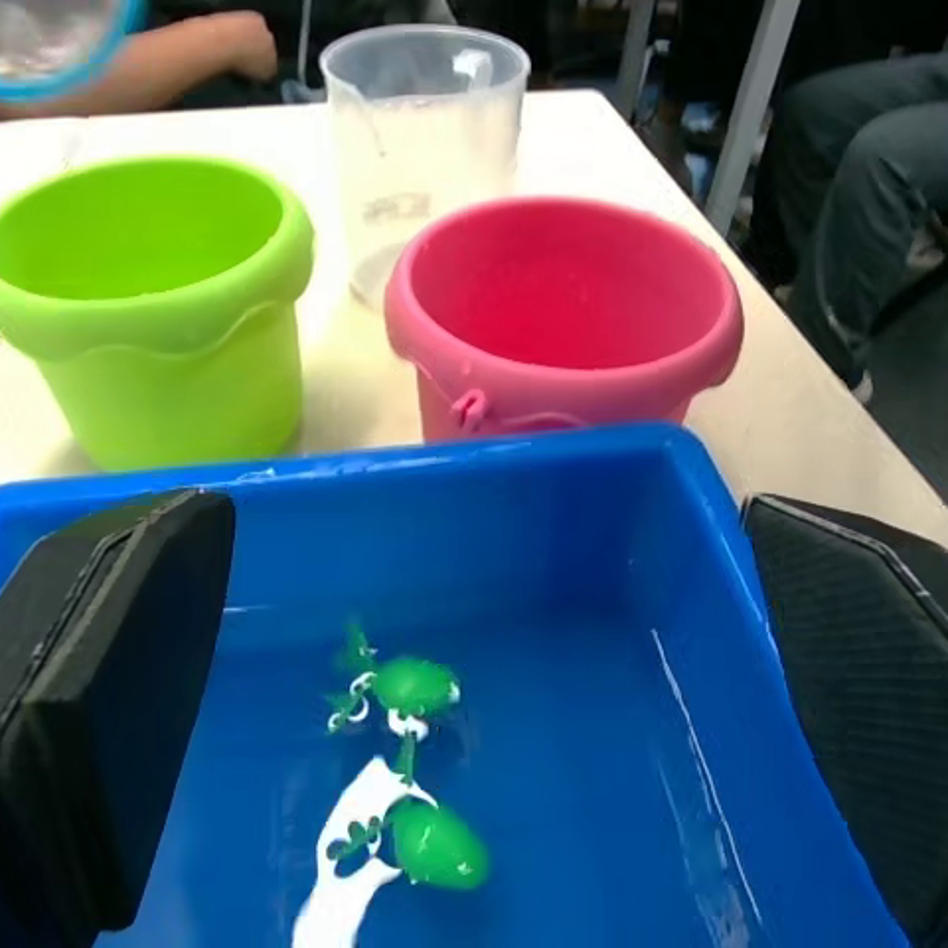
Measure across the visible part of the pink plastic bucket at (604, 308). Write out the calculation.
Actual span ≈ 10.5 cm
Opposite edges: (386, 326), (739, 298)
Span in pixels = √((739 - 386)² + (326 - 298)²) = 354 px
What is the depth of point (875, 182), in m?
0.952
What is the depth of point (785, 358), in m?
0.356
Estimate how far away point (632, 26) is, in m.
1.692
